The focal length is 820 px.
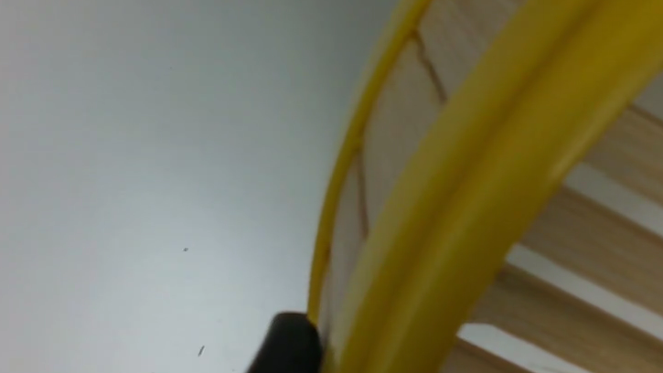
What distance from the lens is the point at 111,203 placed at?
0.239m

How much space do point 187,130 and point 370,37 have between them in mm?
60

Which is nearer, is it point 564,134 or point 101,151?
point 564,134

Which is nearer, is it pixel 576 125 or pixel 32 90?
pixel 576 125

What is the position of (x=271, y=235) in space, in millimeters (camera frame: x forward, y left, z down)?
(248, 18, 15)

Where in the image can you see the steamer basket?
(518, 133)

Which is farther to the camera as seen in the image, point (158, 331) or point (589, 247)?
point (158, 331)

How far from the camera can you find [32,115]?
0.231 m

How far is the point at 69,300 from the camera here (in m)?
0.243

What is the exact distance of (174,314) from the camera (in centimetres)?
24.8

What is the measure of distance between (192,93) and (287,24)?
34mm

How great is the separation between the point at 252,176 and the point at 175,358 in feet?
0.199

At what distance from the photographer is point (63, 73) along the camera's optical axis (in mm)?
230

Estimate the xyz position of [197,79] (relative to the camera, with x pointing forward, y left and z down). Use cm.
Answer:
(23.6, 3.9, -3.1)

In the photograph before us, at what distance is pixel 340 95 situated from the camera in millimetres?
243

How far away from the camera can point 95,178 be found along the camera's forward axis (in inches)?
9.33

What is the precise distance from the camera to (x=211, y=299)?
249 millimetres
